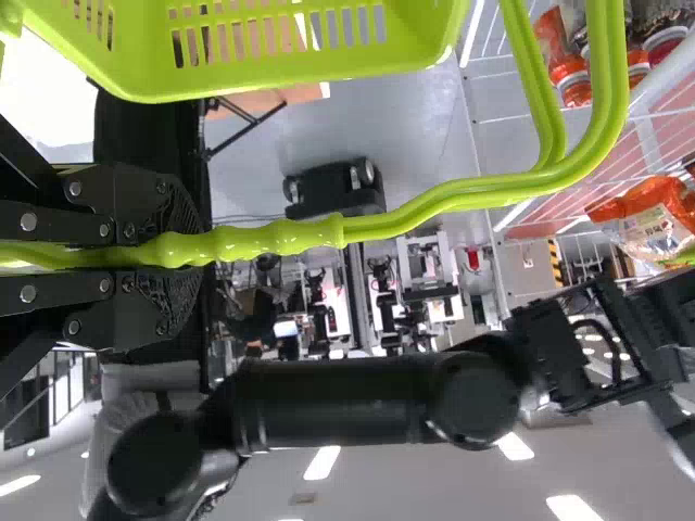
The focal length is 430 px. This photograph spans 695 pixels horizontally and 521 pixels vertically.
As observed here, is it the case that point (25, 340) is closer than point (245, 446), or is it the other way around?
point (25, 340)

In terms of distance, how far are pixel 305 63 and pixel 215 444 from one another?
0.328m

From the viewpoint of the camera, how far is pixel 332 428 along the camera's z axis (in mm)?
368

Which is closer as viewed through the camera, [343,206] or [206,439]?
[206,439]

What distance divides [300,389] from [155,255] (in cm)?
25.8

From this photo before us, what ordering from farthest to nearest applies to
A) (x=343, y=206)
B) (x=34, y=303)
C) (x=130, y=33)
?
(x=343, y=206) → (x=130, y=33) → (x=34, y=303)

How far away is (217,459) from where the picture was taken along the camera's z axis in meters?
0.372

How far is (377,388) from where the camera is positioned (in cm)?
36.9

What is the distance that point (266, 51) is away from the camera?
32.1 cm

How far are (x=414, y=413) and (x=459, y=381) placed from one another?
0.155ft

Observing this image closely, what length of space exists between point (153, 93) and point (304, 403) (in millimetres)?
278

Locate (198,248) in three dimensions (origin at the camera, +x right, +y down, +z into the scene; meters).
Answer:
(-0.053, -0.003, 0.151)

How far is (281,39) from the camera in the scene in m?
0.322

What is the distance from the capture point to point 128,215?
0.142 metres

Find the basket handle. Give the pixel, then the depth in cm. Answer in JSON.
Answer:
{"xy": [282, 239], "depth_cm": 15.3}

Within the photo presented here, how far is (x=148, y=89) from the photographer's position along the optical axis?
0.316 meters

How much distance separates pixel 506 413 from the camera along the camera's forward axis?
34.6 centimetres

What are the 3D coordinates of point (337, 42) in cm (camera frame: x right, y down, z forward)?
(-0.7, -16.2, 32.3)
